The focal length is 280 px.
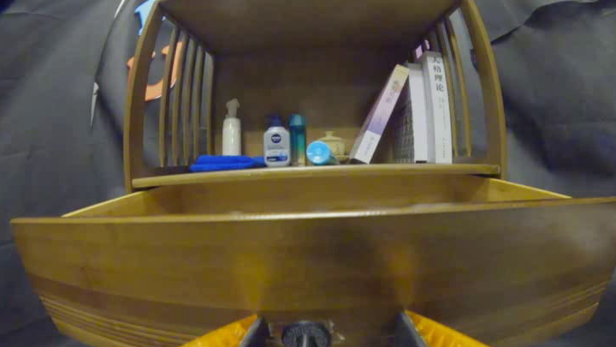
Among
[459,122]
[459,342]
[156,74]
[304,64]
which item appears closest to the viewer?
[459,342]

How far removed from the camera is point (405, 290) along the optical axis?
0.126 m

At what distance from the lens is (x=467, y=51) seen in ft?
2.902

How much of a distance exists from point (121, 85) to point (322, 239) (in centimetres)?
130.9

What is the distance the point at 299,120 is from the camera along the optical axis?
647 millimetres

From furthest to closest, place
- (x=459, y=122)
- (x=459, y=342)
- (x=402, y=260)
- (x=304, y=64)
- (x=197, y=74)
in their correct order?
1. (x=304, y=64)
2. (x=197, y=74)
3. (x=459, y=122)
4. (x=402, y=260)
5. (x=459, y=342)

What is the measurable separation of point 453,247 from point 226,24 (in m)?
0.634

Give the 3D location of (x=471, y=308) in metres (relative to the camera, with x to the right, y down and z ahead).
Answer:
(0.099, 0.092, 0.126)

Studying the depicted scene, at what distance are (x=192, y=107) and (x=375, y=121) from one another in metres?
0.408

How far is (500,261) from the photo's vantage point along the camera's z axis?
121 millimetres

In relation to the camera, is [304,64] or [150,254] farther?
[304,64]

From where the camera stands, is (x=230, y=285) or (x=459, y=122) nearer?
(x=230, y=285)

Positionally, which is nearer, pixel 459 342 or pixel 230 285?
pixel 459 342

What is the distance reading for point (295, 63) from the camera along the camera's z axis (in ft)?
2.216

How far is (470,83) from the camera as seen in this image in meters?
0.895

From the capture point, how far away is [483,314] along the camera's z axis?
126 mm

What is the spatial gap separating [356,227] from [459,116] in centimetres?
45.3

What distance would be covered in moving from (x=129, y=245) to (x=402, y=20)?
2.135 feet

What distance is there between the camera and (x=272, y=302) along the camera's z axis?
13.0cm

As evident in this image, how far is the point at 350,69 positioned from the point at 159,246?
2.222 feet

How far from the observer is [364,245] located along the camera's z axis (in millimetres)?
123

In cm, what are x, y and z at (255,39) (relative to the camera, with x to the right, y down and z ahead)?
(-13.8, -38.9, 60.6)

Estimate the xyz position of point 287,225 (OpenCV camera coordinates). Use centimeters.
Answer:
(-0.9, 2.7, 12.3)
